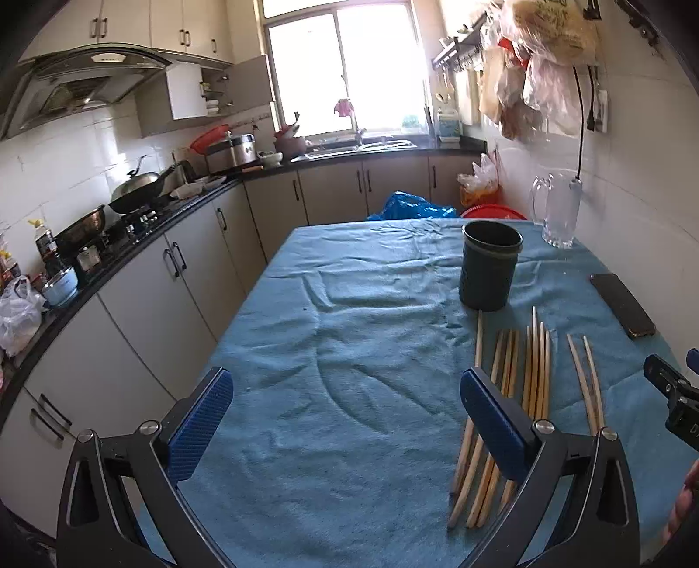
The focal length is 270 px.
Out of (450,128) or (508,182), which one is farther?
(450,128)

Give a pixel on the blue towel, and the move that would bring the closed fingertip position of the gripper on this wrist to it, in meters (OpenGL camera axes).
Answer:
(350,350), offset (0.004, -0.035, -0.182)

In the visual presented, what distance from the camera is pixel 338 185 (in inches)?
56.72

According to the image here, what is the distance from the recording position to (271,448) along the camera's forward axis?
216 millimetres

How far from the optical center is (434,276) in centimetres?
41.5

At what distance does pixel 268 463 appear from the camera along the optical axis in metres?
0.203

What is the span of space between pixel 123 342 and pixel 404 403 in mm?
884

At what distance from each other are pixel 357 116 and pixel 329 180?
0.765m

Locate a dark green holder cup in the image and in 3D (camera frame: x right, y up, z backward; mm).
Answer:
[489, 264], at (173, 32, -293)

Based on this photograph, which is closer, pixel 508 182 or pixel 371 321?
pixel 371 321

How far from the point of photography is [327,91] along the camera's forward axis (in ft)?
5.306

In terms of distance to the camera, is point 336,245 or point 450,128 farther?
point 450,128

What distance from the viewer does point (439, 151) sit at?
1258 mm

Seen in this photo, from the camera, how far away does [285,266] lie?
0.501 metres

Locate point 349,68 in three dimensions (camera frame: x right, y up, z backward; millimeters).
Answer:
(15, 1656, -1489)

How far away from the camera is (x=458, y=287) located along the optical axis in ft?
1.260

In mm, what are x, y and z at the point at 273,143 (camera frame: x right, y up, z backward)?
(-562, 1130, -1781)

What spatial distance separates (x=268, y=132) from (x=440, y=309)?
6.542ft

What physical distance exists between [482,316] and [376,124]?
1901 millimetres
